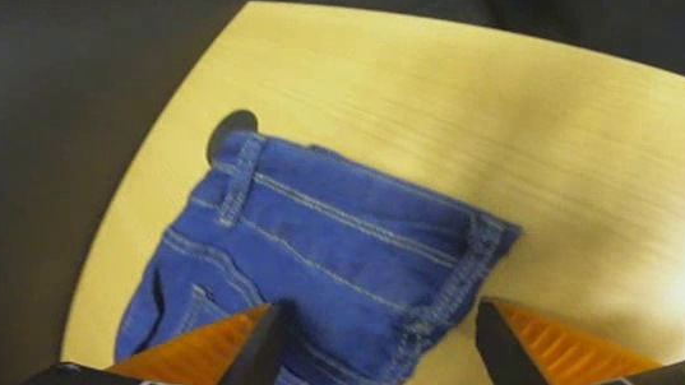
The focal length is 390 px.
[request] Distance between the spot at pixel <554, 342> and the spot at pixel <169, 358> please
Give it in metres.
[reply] 0.122 m
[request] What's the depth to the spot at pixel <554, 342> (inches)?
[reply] 3.9 in
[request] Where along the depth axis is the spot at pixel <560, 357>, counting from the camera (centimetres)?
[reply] 9.0 cm
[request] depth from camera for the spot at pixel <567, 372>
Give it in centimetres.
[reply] 8.1 cm
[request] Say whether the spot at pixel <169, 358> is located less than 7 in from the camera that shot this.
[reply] yep
